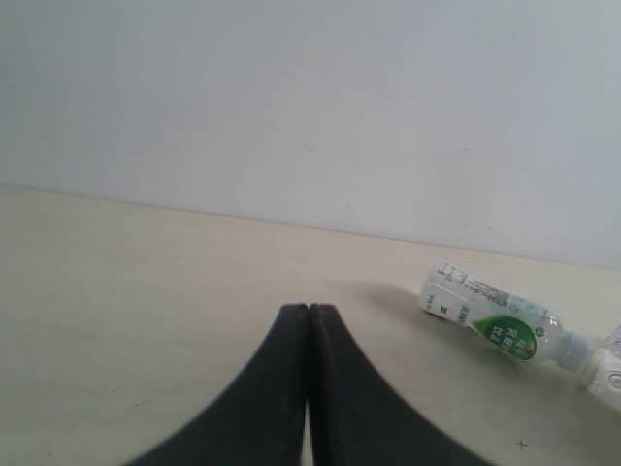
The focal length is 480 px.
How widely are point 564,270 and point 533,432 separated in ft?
1.470

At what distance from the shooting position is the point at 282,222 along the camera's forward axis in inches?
28.39

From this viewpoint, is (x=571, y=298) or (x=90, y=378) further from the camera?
(x=571, y=298)

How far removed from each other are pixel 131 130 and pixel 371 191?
0.348 metres

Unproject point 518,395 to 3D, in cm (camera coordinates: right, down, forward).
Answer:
(20.7, 18.2, 47.7)

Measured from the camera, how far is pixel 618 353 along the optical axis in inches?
19.27

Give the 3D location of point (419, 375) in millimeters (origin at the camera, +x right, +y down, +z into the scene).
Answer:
(109, 160, 470)

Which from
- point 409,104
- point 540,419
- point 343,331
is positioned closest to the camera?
point 343,331

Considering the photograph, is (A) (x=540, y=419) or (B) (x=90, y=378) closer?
(B) (x=90, y=378)

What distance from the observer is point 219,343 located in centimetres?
44.5

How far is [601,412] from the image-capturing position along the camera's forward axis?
0.482 meters

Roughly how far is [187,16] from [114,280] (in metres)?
0.319

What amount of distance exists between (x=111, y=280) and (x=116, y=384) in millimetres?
148

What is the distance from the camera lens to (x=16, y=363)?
0.374 m

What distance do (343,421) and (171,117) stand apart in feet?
1.987

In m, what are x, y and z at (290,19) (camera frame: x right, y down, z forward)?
(-0.022, -0.237, 0.595)

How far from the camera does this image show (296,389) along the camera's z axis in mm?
79

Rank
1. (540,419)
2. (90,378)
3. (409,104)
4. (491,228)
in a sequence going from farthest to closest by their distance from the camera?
(491,228) > (409,104) > (540,419) > (90,378)

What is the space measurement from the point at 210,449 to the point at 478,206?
2.501 feet

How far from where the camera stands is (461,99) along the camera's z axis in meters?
0.681

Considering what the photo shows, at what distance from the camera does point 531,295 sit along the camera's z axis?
689mm

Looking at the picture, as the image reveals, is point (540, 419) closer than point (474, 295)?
Yes

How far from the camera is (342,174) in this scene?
703mm
